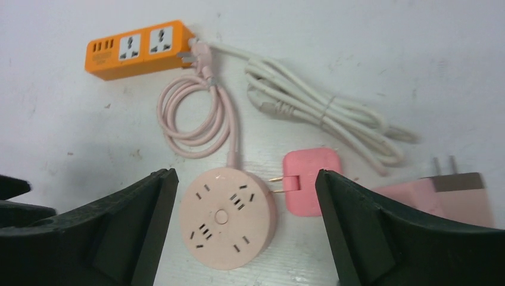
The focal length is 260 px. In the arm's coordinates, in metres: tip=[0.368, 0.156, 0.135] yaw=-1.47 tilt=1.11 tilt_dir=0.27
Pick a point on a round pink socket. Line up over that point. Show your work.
Round pink socket: pixel (230, 217)
Spot straight below the gripper: (285, 183)
Offset right in the image ≈ -0.055 m
Offset up in the image ≈ -0.034 m
Image right, in the arm's axes = (cos(yaw), sin(yaw)) = (cos(-1.47), sin(-1.47)) = (0.101, -0.995)
Image up, in the arm's axes = (-sin(yaw), cos(yaw)) = (0.995, 0.101)
Move = offset right × image right + offset up × image up = -0.055 × (0.101, -0.995) + (-0.034) × (0.995, 0.101) = (-0.039, 0.051) m
Target = tip + move = (0.368, 0.156) + (-0.039, 0.051) = (0.329, 0.207) m
Length of the move = √((-0.039)² + 0.051²) = 0.064 m
Already lined up (within 0.02 m)? 0.064 ≥ 0.02, so no
